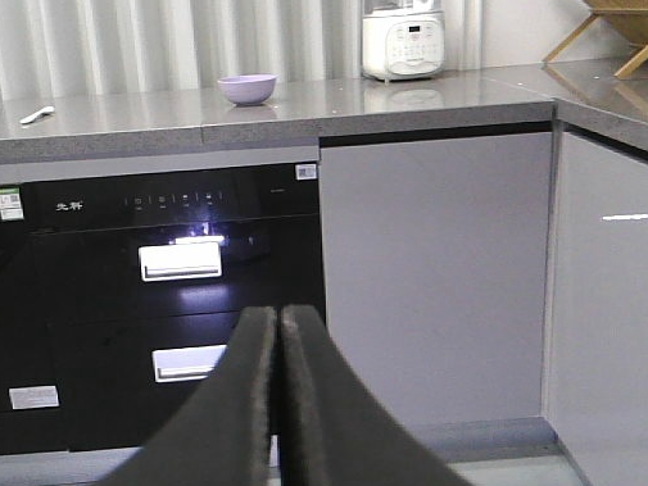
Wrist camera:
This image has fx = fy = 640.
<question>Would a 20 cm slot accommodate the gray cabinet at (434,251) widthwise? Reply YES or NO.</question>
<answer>NO</answer>
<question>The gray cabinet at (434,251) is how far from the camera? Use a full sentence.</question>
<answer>The distance between the lens and the gray cabinet at (434,251) is 131.1 cm.</answer>
